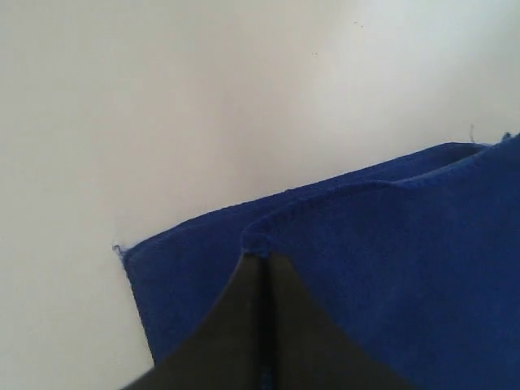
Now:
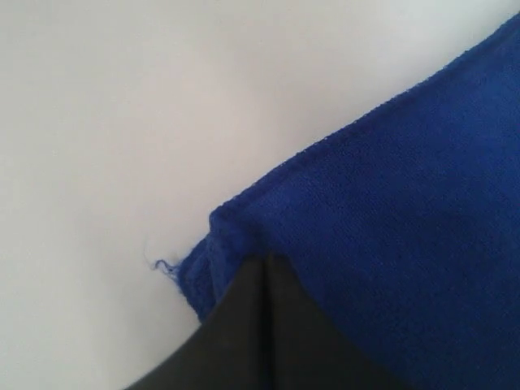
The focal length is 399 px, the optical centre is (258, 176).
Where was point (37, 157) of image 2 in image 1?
[29, 124]
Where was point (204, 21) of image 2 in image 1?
[176, 75]
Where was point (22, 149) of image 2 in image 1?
[18, 114]
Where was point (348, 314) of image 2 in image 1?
[205, 279]
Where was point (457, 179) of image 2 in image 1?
[287, 225]
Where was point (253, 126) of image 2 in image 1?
[186, 156]
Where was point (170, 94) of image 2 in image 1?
[138, 115]
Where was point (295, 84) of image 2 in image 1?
[220, 139]
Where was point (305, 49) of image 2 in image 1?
[234, 120]
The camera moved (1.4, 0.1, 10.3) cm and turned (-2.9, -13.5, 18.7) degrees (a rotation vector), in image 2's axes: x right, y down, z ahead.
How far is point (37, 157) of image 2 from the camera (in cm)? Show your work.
In image 1: (29, 124)
Lens distortion: small
Without the rotation = (29, 124) rotated by (2.9, 13.5, -18.7) degrees = (132, 165)
Disparity in x = 132 - 37 = 95 px
Pixels from centre = 132 - 258 = -126 px
Depth = (focal length · move right - pixels from centre · move ahead) / disparity = (399 · 1.4 - (-126) · 10.3) / 95 = (558.6 - (-1297.8)) / 95 = 1856.4 / 95 = 19.5 cm
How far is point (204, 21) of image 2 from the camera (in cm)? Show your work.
In image 1: (176, 75)
Lens distortion: small
Without the rotation = (176, 75) rotated by (2.9, 13.5, -18.7) degrees = (238, 73)
Disparity in y = 73 - 21 = 52 px
Pixels from centre = 73 - 176 = -103 px
Depth = (focal length · move down - pixels from centre · move ahead) / disparity = (399 · 0.1 - (-103) · 10.3) / 52 = (39.9 - (-1060.9)) / 52 = 1100.8 / 52 = 21.2 cm
